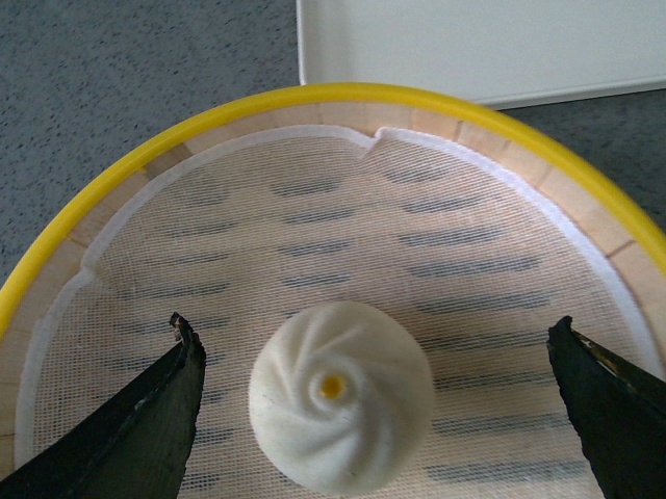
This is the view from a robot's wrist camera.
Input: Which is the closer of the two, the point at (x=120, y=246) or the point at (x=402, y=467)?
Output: The point at (x=402, y=467)
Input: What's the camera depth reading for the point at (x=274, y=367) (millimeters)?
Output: 122 millimeters
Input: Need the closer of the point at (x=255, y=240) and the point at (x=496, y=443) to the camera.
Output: The point at (x=496, y=443)
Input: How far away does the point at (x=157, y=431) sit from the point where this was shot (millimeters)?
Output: 75 millimeters
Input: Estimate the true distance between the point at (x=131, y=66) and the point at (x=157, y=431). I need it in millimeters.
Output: 258 millimeters
